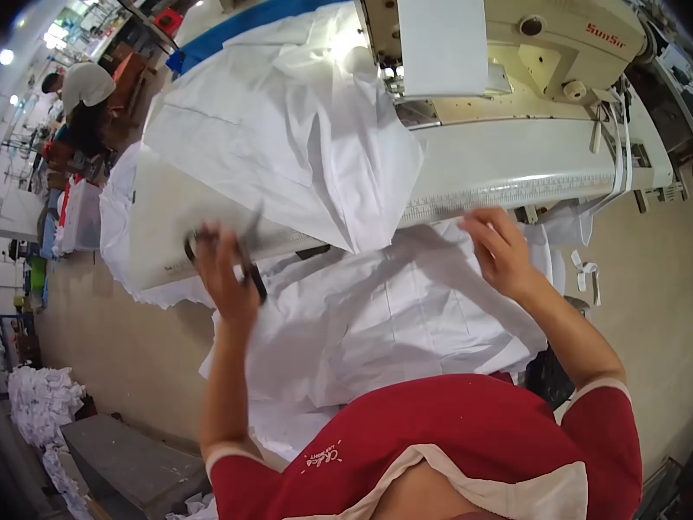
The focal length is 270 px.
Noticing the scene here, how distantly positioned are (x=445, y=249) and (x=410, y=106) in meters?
0.226

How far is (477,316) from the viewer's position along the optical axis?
355 millimetres

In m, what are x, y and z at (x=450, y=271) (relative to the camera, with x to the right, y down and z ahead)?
(0.158, 0.017, 0.388)

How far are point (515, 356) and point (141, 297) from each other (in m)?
1.335

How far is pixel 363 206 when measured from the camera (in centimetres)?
32.2

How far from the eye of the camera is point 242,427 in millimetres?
310

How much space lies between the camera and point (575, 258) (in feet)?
2.718

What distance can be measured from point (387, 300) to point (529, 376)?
45.2 centimetres

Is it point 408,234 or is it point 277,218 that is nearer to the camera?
point 277,218

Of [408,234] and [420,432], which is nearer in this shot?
[420,432]

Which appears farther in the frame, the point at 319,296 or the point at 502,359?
the point at 319,296

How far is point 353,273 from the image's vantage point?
470 millimetres

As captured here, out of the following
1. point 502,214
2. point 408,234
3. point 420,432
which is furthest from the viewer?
point 408,234

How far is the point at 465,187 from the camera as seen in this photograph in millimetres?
310

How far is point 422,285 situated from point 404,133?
22.6 centimetres

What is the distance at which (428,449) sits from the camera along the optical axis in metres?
0.180

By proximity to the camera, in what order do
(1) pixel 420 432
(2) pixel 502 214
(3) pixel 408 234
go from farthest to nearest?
(3) pixel 408 234 → (2) pixel 502 214 → (1) pixel 420 432

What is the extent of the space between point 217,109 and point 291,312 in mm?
428

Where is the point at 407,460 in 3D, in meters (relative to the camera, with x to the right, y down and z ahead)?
(0.053, 0.175, 0.181)

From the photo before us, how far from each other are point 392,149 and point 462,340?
276 mm

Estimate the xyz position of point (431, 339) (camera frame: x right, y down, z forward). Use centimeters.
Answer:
(11.7, 10.8, 34.3)

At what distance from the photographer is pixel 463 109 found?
315mm

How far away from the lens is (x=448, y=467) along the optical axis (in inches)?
6.17
